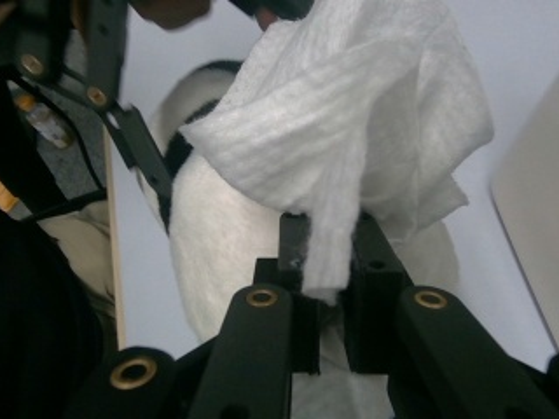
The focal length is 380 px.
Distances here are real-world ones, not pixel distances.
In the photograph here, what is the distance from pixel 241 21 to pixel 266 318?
431 millimetres

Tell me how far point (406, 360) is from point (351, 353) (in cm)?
1.3

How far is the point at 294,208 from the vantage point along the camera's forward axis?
0.094 m

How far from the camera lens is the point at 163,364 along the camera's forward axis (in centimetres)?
5.6

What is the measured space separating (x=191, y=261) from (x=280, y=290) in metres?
0.056

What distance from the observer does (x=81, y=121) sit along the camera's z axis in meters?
1.306

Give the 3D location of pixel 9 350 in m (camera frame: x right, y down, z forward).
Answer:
(-0.230, 0.120, 0.324)

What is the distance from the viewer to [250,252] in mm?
105

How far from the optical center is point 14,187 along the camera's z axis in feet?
1.844

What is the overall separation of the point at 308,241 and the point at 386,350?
1.10 inches

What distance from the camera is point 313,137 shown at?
82 mm

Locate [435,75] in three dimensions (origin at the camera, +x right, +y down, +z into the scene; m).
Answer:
(0.036, -0.030, 0.086)

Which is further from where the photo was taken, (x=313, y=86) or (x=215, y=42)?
(x=215, y=42)

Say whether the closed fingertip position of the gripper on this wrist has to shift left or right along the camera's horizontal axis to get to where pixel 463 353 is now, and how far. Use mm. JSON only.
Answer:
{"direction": "right", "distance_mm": 17}

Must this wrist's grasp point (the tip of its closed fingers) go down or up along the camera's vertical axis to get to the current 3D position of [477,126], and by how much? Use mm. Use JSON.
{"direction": "up", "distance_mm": 28}

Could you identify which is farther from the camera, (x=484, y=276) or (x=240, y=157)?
(x=484, y=276)

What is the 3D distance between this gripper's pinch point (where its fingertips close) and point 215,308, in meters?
0.037

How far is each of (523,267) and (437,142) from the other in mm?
247

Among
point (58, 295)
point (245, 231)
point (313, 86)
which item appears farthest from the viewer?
point (58, 295)

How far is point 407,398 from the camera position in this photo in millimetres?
68

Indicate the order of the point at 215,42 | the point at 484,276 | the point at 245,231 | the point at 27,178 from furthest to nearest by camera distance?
the point at 27,178, the point at 215,42, the point at 484,276, the point at 245,231

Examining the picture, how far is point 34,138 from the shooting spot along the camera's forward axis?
1262 mm

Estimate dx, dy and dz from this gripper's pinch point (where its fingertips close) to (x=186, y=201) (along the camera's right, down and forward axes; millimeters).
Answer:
(-41, -11, 11)

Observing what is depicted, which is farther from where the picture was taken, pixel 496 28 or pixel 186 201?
pixel 496 28

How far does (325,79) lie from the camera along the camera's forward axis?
0.079 metres

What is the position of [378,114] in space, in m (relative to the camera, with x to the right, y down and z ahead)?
(0.022, -0.021, 0.082)

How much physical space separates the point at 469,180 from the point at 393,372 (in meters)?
0.280
